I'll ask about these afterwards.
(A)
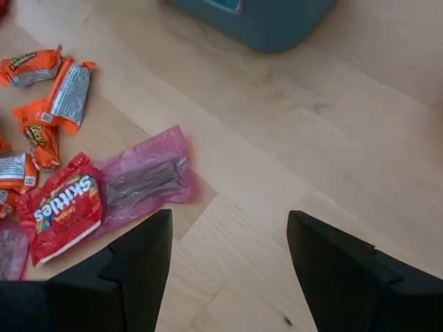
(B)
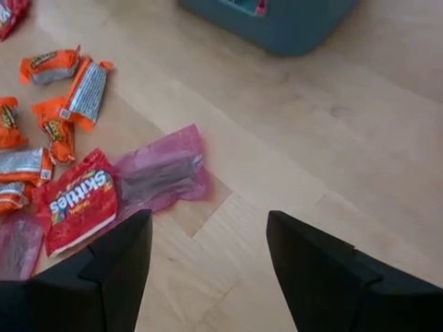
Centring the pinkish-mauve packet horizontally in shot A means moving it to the right.
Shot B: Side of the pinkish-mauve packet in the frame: left.
